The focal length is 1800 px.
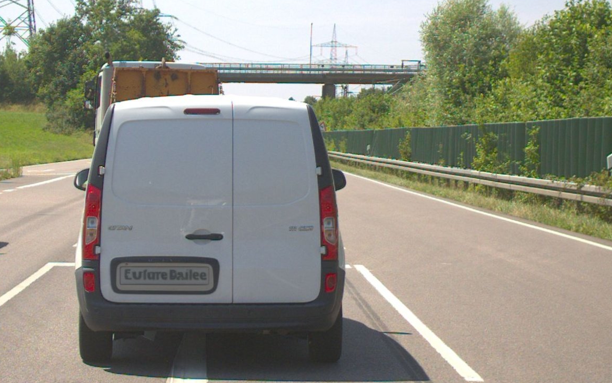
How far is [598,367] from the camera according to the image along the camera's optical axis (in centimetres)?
1215

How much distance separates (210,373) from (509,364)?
211 cm

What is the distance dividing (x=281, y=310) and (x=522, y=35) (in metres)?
62.3

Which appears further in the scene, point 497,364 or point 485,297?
point 485,297

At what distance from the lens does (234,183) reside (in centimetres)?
1133

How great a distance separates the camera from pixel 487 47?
232 feet

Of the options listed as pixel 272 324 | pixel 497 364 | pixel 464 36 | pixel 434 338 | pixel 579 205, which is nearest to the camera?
pixel 272 324

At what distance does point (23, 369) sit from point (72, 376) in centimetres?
37

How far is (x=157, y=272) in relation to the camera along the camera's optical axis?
1134 centimetres

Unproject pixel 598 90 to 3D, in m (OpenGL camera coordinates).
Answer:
(7.33, 2.52, -45.55)

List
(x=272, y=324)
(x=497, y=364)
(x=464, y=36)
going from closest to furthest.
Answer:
(x=272, y=324)
(x=497, y=364)
(x=464, y=36)

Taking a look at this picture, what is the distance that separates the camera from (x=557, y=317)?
611 inches

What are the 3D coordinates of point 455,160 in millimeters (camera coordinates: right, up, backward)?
(4668, 961, -56528)

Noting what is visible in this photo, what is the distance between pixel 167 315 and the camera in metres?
11.2

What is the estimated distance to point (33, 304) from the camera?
1603 cm

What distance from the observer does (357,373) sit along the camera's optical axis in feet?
38.1

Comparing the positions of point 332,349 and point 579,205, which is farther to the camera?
point 579,205

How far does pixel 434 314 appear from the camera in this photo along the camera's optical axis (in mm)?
15558

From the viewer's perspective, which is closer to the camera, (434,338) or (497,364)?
(497,364)

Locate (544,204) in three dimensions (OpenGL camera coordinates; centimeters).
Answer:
(468, -25, -3565)

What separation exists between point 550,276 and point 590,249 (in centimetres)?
499

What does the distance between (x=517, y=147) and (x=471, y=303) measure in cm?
2761

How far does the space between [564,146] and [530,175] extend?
2.59 m
